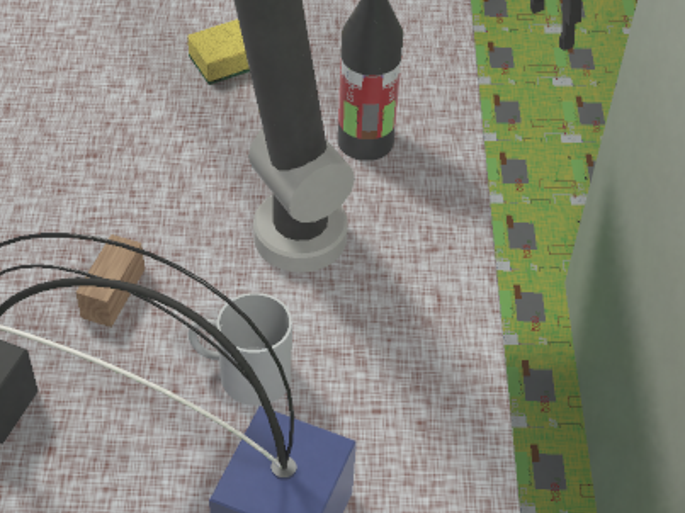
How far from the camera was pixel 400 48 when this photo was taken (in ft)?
5.187

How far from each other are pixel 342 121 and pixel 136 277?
0.345 metres

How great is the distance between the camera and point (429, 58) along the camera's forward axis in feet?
6.027

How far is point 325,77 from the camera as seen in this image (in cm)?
180.5

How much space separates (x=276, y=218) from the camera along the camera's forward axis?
1553 mm

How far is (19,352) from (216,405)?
22.9 cm

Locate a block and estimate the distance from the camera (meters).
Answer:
(111,265), 1.505 meters

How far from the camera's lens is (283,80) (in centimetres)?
134.2

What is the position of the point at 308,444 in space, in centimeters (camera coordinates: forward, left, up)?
(129.0, 3.5, -18.9)

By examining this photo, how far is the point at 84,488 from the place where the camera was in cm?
136.6

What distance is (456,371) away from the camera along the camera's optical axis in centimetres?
148.4

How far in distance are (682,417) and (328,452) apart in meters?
0.774

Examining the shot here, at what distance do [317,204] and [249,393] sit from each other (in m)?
0.236

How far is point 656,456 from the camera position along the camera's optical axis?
2.004 metres

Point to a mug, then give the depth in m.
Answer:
[242,335], 1.468 m

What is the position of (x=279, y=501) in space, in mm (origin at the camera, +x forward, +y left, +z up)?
(1246, 62, -239)

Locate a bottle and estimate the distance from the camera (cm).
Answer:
(369, 67), 157.5 cm
